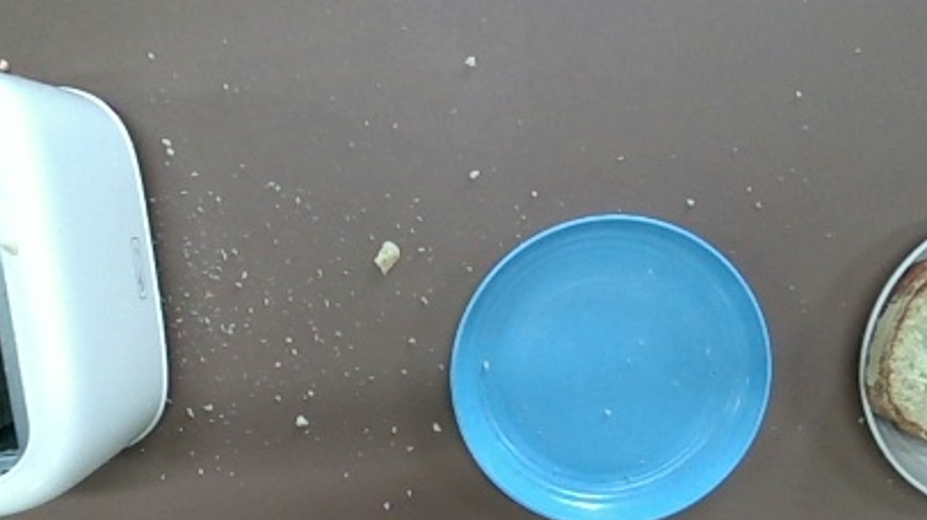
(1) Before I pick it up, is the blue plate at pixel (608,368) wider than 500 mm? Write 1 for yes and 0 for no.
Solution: 0
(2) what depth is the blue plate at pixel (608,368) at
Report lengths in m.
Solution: Roughly 0.563 m from the viewpoint.
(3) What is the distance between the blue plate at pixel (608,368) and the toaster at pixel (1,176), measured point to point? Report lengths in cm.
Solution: Roughly 36.8 cm in a straight line.
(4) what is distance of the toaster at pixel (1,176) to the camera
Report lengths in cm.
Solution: The toaster at pixel (1,176) sits about 40.6 cm away.
